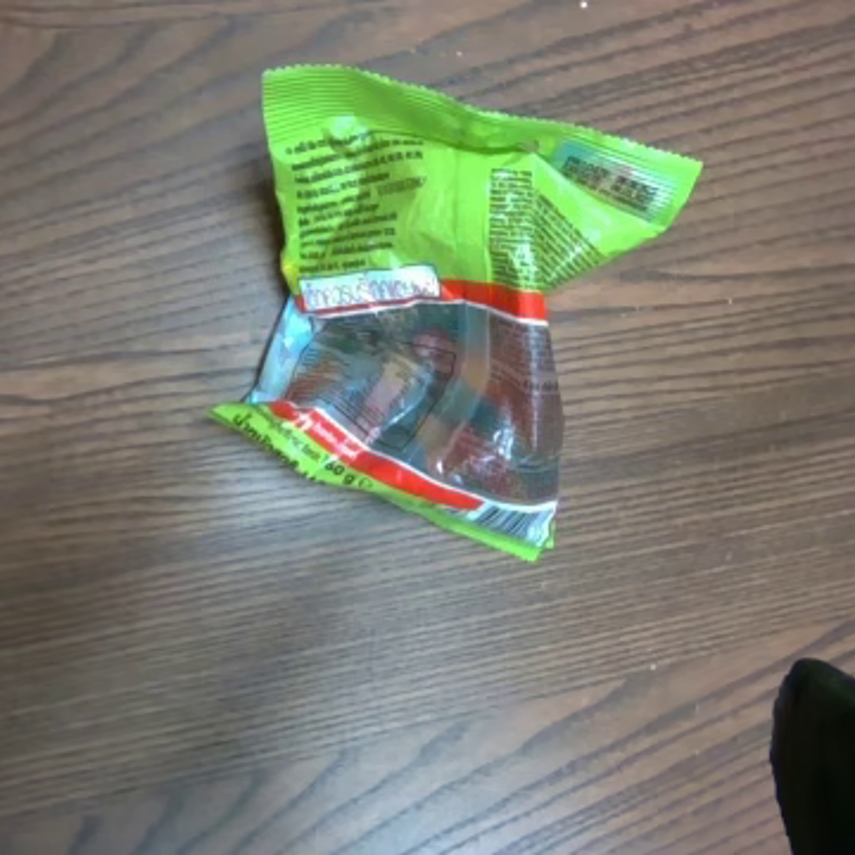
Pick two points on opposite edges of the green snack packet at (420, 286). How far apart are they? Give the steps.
True span ≈ 12.8 cm
Endpoints: (346, 486), (486, 112)
Span in pixels = √((486 − 346)² + (486 − 112)²) = 399 px
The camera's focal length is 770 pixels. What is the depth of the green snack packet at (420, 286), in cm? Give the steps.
Depth = focal length × true span ÷ span in pixels = 770 × 12.8 ÷ 399 = 24.7 cm
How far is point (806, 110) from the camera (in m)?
0.338
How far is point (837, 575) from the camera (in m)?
0.333
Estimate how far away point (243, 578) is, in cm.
28.8
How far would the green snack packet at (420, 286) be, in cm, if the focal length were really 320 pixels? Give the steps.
Depth = focal length × true span ÷ span in pixels = 320 × 12.8 ÷ 399 = 10.3 cm
